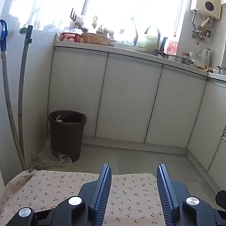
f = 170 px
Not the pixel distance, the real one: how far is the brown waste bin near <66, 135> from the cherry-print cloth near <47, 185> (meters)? I'd say 0.514 meters.
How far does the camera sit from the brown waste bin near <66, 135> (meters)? The camera is 1.026 meters from the brown waste bin near <66, 135>.
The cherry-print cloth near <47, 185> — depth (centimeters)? Around 52.6 centimeters.
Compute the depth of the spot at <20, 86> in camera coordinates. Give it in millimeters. It's about 598 millimeters away.
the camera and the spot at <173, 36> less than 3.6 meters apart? yes
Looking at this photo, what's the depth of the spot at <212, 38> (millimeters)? It's roughly 1564 millimeters from the lens.
